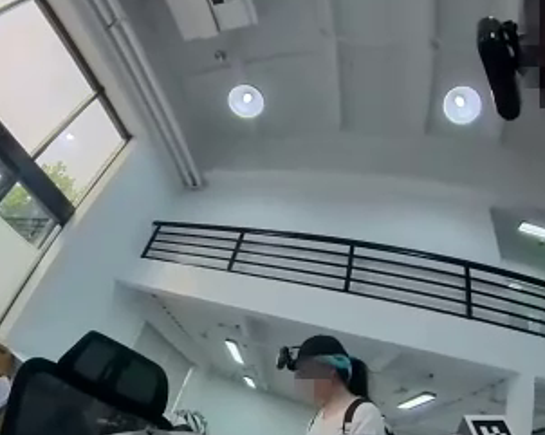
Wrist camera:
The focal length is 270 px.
depth offset the spot at (71, 343) relative to the spot at (17, 293):
0.5 metres.
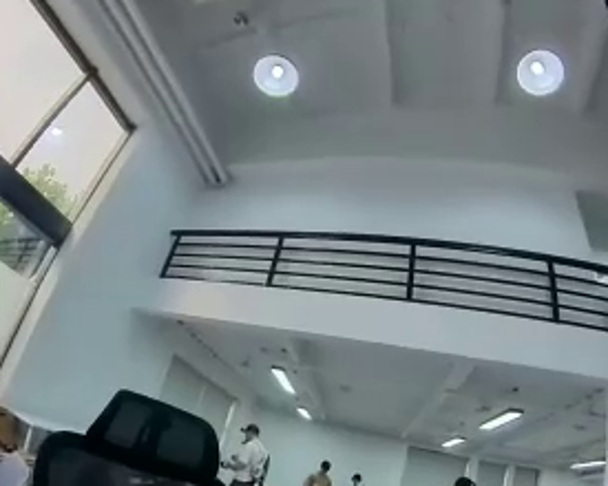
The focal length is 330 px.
depth offset the spot at (213, 354) relative to the spot at (158, 270):
1.3 metres.
